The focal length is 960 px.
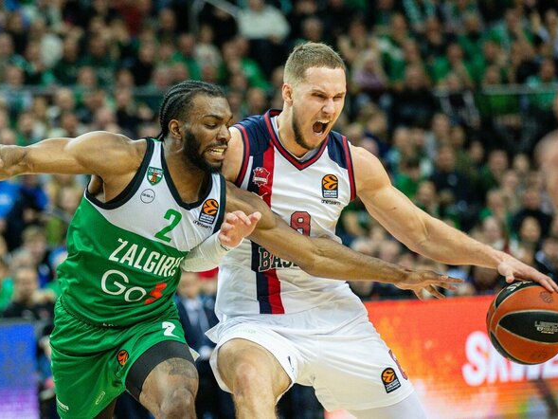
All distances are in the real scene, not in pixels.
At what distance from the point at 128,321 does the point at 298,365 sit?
3.40ft

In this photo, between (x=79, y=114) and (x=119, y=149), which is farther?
(x=79, y=114)

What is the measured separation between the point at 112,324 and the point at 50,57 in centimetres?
799

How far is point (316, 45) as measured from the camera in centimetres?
597

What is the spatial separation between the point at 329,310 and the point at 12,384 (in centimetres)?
378

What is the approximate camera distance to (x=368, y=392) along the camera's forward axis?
5.89 metres

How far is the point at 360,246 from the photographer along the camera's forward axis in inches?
430

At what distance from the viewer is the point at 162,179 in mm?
5462

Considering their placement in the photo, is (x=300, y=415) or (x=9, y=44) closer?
(x=300, y=415)

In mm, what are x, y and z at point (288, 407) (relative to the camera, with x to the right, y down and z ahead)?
(95, 1985, 9697)

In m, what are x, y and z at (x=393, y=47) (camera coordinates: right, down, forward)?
(1.86, -2.62, 15.65)

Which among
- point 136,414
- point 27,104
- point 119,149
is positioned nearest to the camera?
point 119,149

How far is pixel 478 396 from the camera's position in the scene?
31.7ft

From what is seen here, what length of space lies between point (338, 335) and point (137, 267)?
1.31 metres

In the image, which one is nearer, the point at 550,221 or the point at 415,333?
the point at 415,333

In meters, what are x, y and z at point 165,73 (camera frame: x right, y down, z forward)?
(-1.55, -1.85, 13.11)

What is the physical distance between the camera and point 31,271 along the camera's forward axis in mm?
9239

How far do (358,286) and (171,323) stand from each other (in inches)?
184

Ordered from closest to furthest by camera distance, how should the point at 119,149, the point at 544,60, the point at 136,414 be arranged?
the point at 119,149, the point at 136,414, the point at 544,60

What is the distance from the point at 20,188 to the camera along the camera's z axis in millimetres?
10819

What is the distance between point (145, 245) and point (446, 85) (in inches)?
419

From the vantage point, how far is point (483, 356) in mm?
9711

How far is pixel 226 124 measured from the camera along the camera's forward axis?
18.0ft
